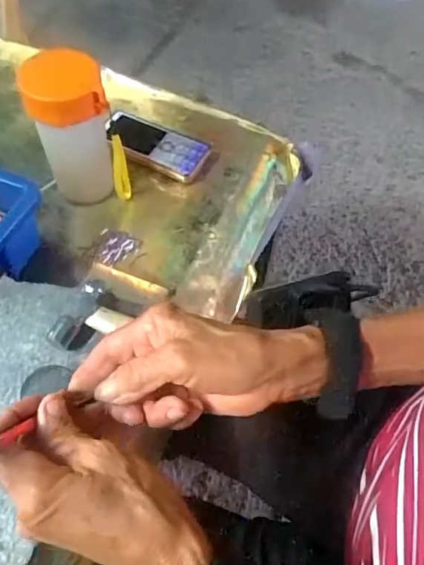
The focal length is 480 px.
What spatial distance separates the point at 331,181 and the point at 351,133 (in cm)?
20.8

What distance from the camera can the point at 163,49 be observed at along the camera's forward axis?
157.5 centimetres

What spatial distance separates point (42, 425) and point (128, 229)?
0.958 ft

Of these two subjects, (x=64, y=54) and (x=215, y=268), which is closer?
(x=64, y=54)

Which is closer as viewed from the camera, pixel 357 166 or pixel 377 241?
pixel 377 241

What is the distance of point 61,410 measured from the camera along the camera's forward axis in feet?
0.820

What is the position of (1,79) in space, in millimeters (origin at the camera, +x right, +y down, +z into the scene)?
(-265, -253, 624)

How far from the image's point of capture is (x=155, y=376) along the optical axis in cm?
26.1

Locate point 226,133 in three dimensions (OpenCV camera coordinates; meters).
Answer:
(0.017, -0.175, 0.590)

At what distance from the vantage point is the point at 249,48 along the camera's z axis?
1681 mm

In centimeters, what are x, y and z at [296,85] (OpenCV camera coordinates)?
(26.3, -61.2, 157.3)

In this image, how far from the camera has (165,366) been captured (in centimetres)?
25.8

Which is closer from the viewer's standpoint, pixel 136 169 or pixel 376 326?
pixel 376 326

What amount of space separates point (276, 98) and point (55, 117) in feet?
4.061

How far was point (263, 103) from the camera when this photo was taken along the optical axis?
1.529 meters

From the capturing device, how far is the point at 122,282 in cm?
46.6

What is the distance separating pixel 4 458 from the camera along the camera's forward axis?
0.215 m

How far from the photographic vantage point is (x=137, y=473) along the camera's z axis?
22.4 cm

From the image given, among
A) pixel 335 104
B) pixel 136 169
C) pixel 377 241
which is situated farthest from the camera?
pixel 335 104

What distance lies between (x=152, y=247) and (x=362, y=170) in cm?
99.5

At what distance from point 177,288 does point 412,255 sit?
88.2cm

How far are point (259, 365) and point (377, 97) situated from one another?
57.21 inches

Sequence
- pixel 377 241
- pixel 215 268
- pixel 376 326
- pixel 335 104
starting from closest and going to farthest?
pixel 376 326 < pixel 215 268 < pixel 377 241 < pixel 335 104
